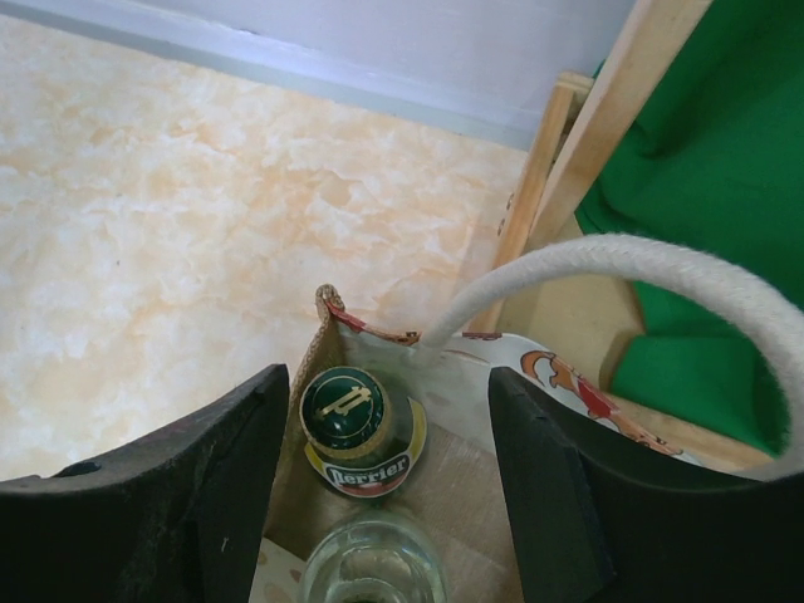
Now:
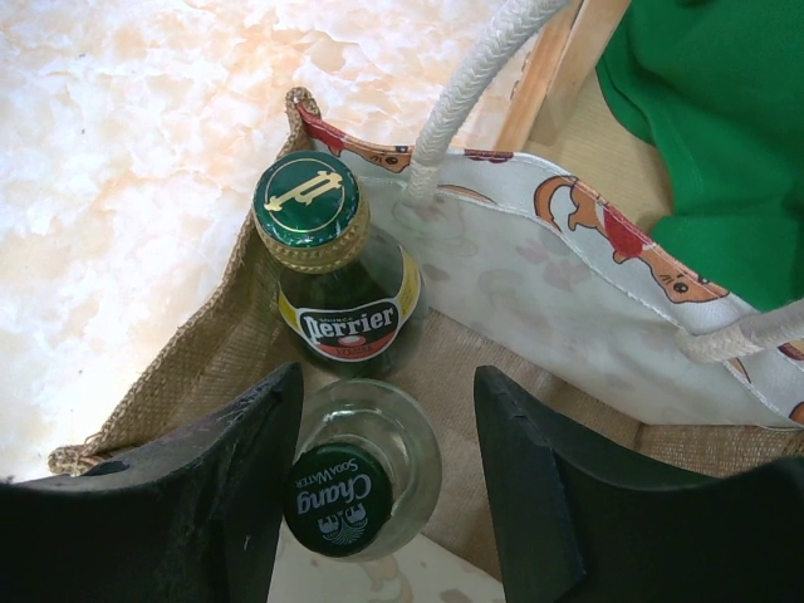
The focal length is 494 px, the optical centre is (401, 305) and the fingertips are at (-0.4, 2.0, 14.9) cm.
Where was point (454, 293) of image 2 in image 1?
[454, 415]
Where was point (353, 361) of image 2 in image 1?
[369, 497]
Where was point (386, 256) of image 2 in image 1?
[400, 421]
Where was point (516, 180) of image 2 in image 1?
[505, 350]
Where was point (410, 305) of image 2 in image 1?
[418, 449]
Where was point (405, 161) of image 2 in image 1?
[413, 340]
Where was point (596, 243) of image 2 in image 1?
[573, 400]
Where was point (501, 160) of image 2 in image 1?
[492, 339]
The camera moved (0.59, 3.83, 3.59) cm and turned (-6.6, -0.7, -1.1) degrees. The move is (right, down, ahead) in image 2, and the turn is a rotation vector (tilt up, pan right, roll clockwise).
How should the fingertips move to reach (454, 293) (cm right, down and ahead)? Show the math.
Match in image 1: (454, 415)
Lens distortion: small
With the camera's turn undone = (454, 415) rotated by (6.6, 0.7, 1.1) degrees = (458, 358)
Disparity in y = 358 − 293 = 65 px
Pixels from centre = 358 − 305 = 53 px
Depth = (focal length × move down − pixels from centre × move ahead) / disparity = (494 × 3.83 − 53 × 3.59) / 65 = (1892.02 − 190.27) / 65 = 1701.75 / 65 = 26.2 cm
Right of the camera = (x − centre x) × depth / focal length = (454 − 401) × 26.2 / 494 = 2.8 cm
Down from the camera = (y − centre y) × depth / focal length = (293 − 305) × 26.2 / 494 = -0.6 cm
Offset = (right, down, depth) − fingertips = (2.8, -0.6, 26.2) − (-0.4, 2.0, 14.9) = (3.2, -2.6, 11.3) cm
Between the fingers? no
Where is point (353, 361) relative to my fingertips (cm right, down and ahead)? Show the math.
Match in image 1: (369, 497)
Lens distortion: small
With the camera's turn undone = (369, 497) rotated by (6.6, 0.7, 1.1) degrees = (373, 433)
Disparity in y = 433 − 361 = 72 px
Pixels from centre = 433 − 305 = 128 px
Depth = (focal length × move down − pixels from centre × move ahead) / disparity = (494 × 3.83 − 128 × 3.59) / 72 = (1892.02 − 459.52) / 72 = 1432.5 / 72 = 19.9 cm
Right of the camera = (x − centre x) × depth / focal length = (353 − 401) × 19.9 / 494 = -1.9 cm
Down from the camera = (y − centre y) × depth / focal length = (361 − 305) × 19.9 / 494 = 2.3 cm
Offset = (right, down, depth) − fingertips = (-1.9, 2.3, 19.9) − (-0.4, 2.0, 14.9) = (-1.5, 0.3, 5.0) cm
Between the fingers? no
